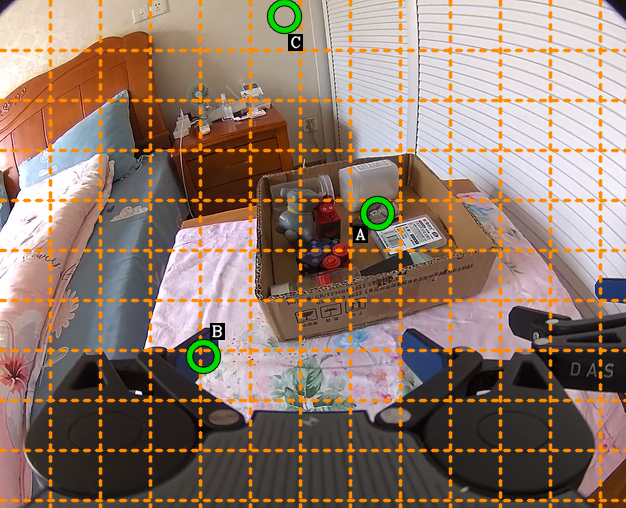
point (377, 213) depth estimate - 0.401 m
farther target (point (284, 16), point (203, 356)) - Point (284, 16)
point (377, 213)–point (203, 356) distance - 0.335 m
